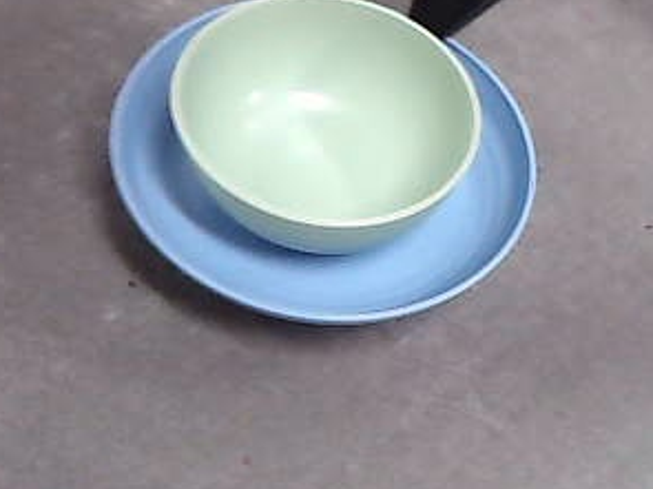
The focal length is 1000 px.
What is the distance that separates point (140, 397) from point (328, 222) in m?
0.114

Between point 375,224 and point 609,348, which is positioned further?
point 609,348

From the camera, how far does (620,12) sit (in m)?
0.698

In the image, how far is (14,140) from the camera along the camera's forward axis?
550 millimetres

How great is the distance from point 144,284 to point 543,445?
0.673ft

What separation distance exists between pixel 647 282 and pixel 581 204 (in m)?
0.062

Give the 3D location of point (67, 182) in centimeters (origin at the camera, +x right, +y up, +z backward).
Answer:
(-12.9, 3.0, -53.4)

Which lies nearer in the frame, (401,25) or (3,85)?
(401,25)

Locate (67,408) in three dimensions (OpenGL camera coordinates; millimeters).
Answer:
(-112, -72, -448)

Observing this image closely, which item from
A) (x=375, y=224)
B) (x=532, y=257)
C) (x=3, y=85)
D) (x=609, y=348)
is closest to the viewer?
(x=375, y=224)

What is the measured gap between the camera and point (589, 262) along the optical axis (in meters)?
0.538

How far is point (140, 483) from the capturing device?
427mm

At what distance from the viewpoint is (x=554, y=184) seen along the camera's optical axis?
575 millimetres

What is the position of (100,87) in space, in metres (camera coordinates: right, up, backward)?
(-0.122, 0.085, -0.584)

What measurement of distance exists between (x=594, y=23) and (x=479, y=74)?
0.154 meters

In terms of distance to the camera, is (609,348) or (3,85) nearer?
(609,348)

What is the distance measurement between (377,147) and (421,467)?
18.2cm

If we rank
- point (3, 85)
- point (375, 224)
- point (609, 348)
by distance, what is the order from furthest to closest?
point (3, 85) > point (609, 348) > point (375, 224)

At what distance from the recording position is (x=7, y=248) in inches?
19.78

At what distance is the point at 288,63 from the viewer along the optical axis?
1.799 ft

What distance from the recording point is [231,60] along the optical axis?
53.1 centimetres

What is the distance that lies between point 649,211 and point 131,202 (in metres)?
0.289

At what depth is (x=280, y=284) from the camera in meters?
0.492
